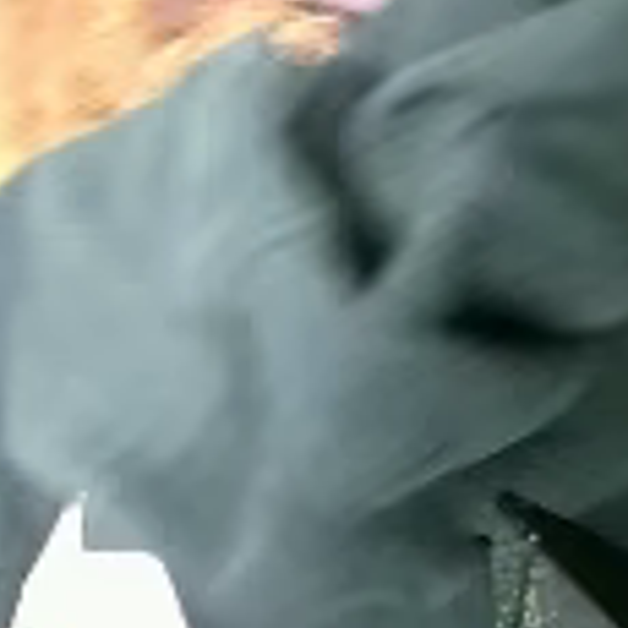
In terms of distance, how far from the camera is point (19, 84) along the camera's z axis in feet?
1.50

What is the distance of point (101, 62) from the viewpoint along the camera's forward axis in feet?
1.49

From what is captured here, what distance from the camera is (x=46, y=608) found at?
1.339ft

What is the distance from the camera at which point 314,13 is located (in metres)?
0.45
